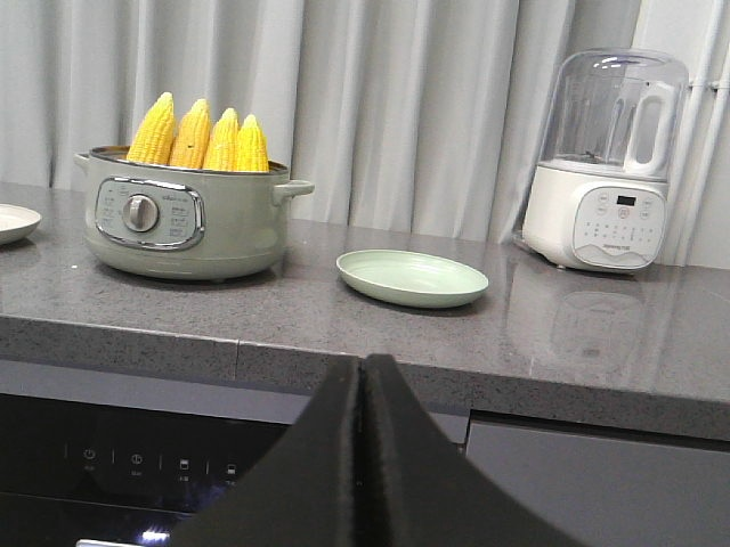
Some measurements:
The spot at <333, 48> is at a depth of 108 centimetres.
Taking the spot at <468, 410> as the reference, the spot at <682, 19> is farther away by 50 centimetres.
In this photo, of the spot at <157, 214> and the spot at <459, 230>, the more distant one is the spot at <459, 230>.
